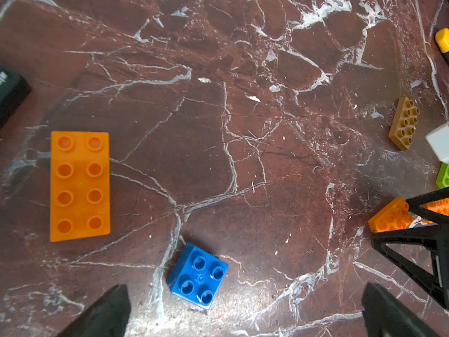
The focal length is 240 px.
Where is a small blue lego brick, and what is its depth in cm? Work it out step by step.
Pixel: (196, 277)
Edge pixels: (175, 265), (218, 287)
Size in pixels = √((218 − 175)² + (287 − 265)²) = 48 px
Physical size ≈ 3.4 cm
Distance from the camera = focal length × physical size ÷ size in pixels = 240 × 3.4 ÷ 48 = 17.0 cm
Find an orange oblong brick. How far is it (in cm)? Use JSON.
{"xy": [394, 218], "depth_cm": 28.9}
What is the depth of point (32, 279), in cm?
14.7
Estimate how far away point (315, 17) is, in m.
0.283
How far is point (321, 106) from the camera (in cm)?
27.2
